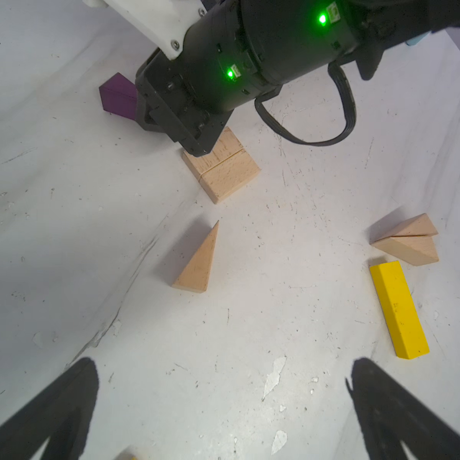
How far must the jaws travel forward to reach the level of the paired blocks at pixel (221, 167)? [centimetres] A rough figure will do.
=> 19
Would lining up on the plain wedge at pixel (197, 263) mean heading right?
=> No.
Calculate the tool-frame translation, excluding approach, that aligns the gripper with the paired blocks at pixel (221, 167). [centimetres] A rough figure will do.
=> 1 to the left and 2 up
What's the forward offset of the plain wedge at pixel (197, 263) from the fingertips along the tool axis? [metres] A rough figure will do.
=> 0.11
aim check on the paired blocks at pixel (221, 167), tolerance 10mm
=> No.
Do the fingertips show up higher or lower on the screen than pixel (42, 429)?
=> Higher.
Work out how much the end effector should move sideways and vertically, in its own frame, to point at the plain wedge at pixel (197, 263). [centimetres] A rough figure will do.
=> 2 to the left and 3 down
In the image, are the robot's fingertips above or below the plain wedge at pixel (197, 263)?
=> Below.
